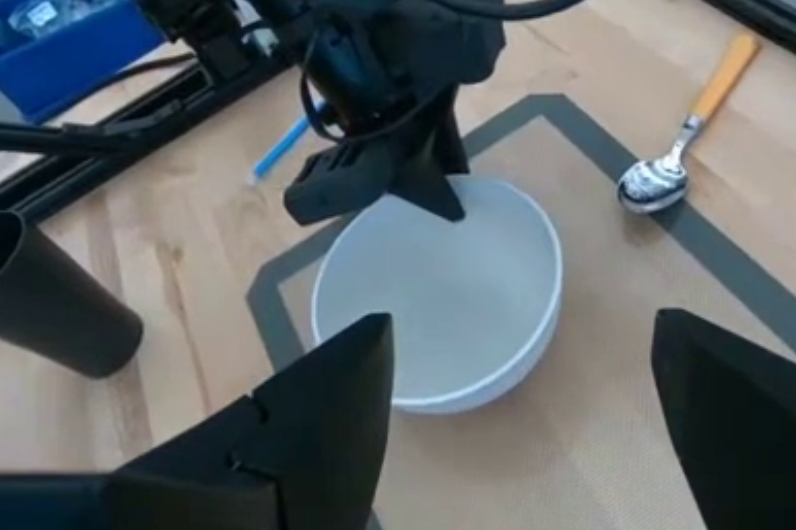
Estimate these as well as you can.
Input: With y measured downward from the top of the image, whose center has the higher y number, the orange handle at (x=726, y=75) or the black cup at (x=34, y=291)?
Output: The black cup
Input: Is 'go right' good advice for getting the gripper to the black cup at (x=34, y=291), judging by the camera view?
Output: No
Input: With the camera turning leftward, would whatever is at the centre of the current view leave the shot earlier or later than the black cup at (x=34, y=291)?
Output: Earlier
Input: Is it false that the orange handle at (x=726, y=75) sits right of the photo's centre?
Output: No
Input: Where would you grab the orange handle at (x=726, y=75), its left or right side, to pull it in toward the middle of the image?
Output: Left
